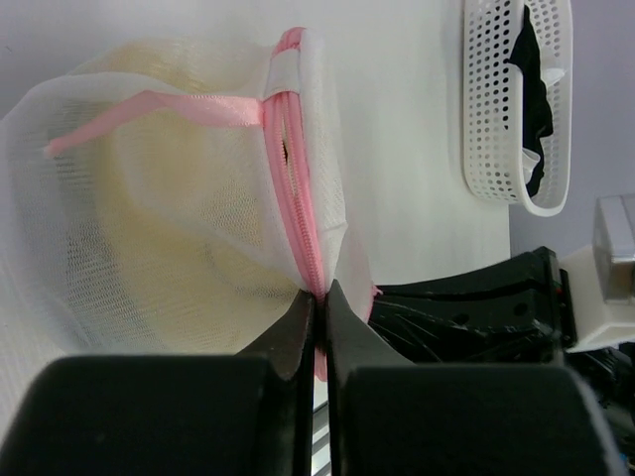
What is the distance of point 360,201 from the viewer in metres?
0.394

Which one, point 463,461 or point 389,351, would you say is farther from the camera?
point 389,351

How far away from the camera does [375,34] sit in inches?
15.77

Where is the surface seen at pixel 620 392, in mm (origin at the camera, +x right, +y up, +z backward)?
(172, -88, -221)

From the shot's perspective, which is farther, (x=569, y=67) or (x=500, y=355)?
(x=569, y=67)

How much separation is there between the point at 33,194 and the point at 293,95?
0.163 meters

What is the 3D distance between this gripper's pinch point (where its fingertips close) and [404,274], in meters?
0.321

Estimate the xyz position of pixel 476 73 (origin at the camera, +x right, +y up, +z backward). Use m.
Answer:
(0.202, 0.219, -0.507)

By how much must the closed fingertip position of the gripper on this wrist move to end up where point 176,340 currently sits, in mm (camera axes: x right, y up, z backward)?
(-83, -39, -73)

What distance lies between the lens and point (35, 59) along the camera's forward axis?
202mm

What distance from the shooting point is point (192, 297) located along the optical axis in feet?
0.709

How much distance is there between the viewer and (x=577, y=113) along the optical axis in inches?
25.17

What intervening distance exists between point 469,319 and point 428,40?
38.7 cm

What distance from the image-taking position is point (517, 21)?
1.495ft

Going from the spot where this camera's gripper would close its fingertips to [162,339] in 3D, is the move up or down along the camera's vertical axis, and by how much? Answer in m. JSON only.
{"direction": "down", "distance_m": 0.039}

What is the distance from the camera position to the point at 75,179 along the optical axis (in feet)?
0.681

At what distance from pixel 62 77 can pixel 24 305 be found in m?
0.124

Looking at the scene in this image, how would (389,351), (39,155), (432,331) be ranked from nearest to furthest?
1. (389,351)
2. (39,155)
3. (432,331)

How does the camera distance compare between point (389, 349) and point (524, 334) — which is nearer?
point (389, 349)

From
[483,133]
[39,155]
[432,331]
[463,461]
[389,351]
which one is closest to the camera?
[463,461]

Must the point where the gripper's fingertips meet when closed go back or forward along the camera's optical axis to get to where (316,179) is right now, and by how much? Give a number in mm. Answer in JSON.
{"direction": "back", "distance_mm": 27}

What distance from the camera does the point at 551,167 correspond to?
63.3 centimetres

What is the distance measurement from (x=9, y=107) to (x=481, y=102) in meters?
0.492

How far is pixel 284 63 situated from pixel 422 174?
372 millimetres

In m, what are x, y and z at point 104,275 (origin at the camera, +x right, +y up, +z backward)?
(-0.123, -0.020, -0.216)

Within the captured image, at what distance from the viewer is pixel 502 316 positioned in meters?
0.208

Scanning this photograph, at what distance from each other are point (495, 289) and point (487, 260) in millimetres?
433
